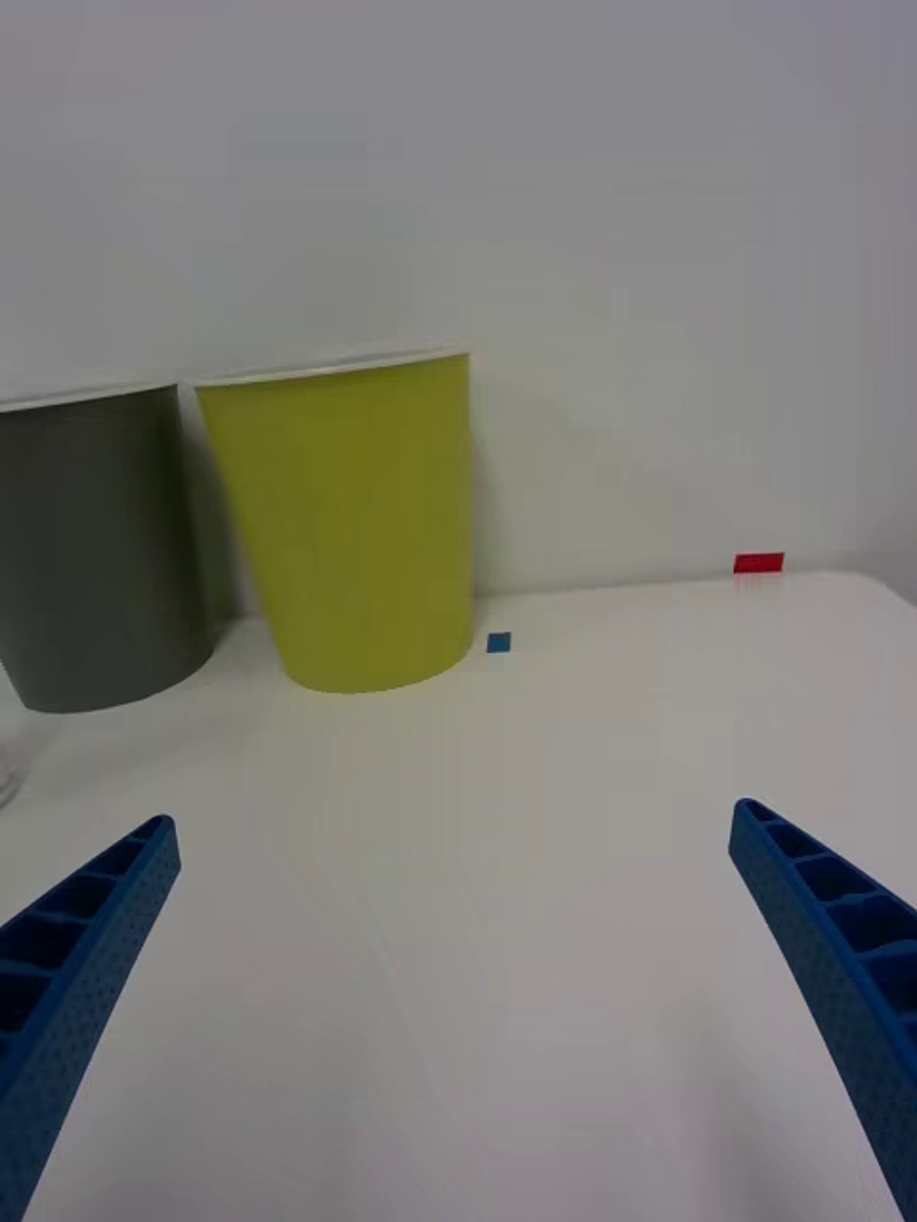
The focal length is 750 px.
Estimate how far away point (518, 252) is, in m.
0.585
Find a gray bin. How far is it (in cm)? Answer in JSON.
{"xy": [100, 575], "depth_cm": 53.1}
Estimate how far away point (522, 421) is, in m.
0.642
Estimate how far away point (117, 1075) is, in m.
0.281
